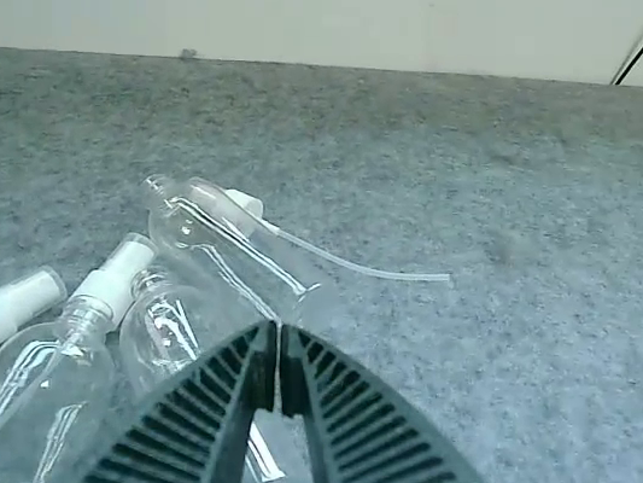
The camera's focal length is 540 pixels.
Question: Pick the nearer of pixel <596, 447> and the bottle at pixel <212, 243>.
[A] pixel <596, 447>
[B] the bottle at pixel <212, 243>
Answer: [A]

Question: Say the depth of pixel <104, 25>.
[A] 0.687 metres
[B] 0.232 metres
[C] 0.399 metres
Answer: [C]

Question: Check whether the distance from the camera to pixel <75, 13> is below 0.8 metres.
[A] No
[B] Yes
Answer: [B]

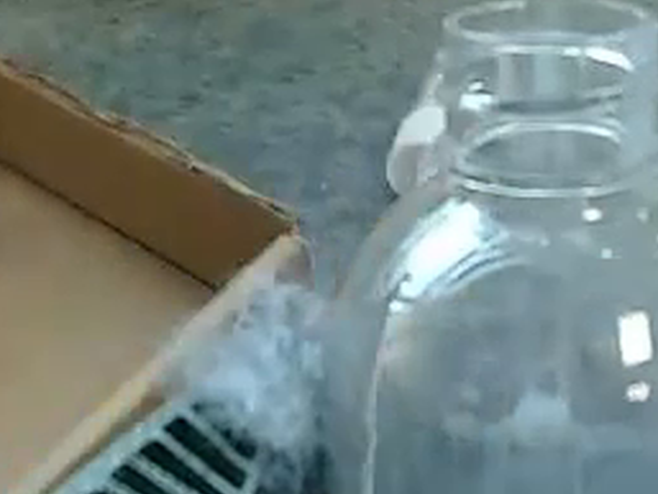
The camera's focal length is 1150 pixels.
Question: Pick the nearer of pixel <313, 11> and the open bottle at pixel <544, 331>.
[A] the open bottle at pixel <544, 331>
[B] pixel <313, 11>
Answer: [A]

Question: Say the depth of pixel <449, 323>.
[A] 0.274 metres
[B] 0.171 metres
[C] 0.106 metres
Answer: [C]

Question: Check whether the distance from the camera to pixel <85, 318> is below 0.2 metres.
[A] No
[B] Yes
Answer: [A]

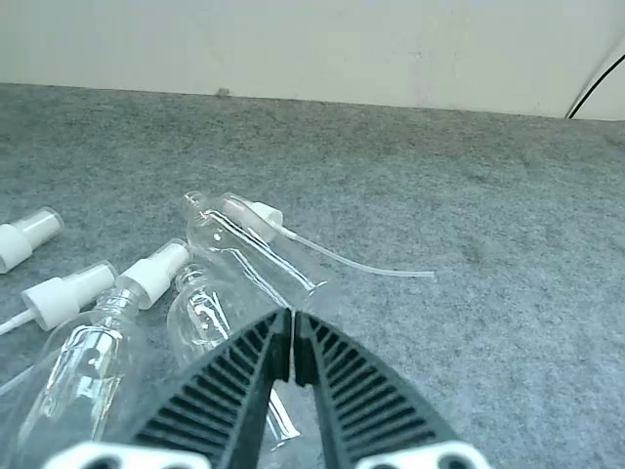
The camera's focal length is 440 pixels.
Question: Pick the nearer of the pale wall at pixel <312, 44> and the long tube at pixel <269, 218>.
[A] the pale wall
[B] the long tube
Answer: [B]

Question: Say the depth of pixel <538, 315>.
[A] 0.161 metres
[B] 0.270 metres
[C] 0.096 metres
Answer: [B]

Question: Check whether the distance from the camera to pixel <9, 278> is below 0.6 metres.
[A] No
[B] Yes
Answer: [B]

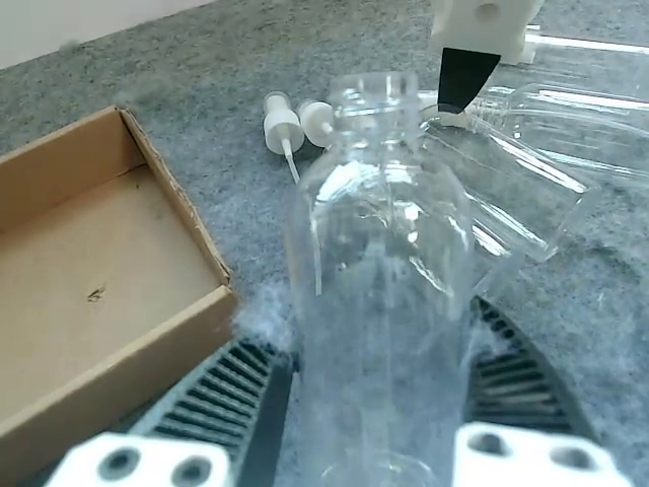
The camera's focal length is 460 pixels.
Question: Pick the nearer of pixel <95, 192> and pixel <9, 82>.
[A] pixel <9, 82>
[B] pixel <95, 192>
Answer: [B]

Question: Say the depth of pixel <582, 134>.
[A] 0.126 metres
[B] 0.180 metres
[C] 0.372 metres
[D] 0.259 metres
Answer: [D]

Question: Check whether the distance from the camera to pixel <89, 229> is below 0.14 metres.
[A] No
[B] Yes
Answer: [A]

